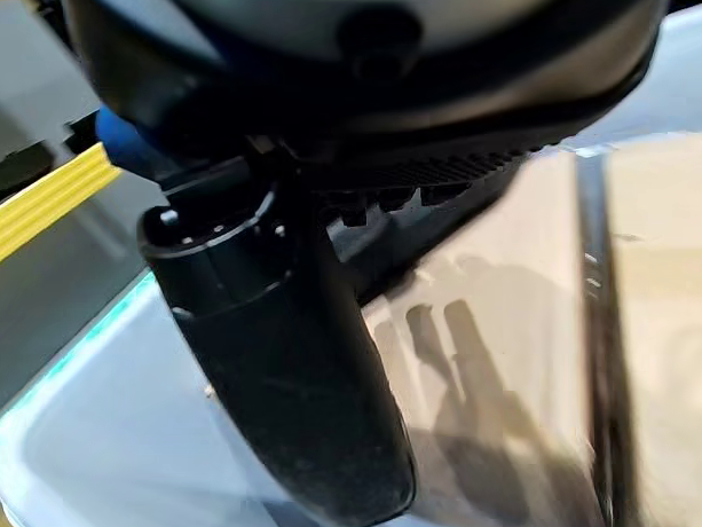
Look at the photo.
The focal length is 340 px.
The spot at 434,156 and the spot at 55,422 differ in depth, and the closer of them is the spot at 434,156.
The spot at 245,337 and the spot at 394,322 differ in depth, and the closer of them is the spot at 245,337.
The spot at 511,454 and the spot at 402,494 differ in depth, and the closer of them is the spot at 402,494.
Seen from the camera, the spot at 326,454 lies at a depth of 75 mm.
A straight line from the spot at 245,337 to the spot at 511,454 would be 157 mm long.
